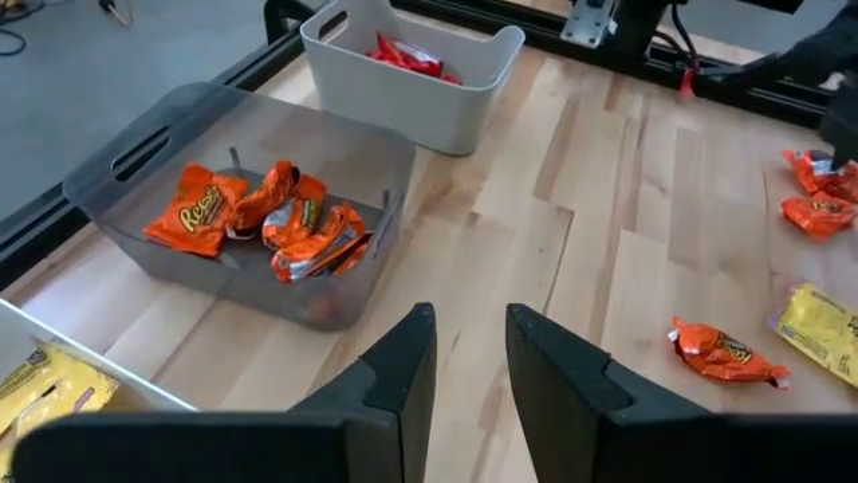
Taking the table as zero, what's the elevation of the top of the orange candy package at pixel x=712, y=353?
Its top is 20 mm up.
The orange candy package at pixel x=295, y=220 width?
About 31 mm.
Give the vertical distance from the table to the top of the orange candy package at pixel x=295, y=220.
Its top is 25 mm up.
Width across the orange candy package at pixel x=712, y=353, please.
Roughly 31 mm.
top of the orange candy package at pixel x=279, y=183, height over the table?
Its top is 44 mm up.
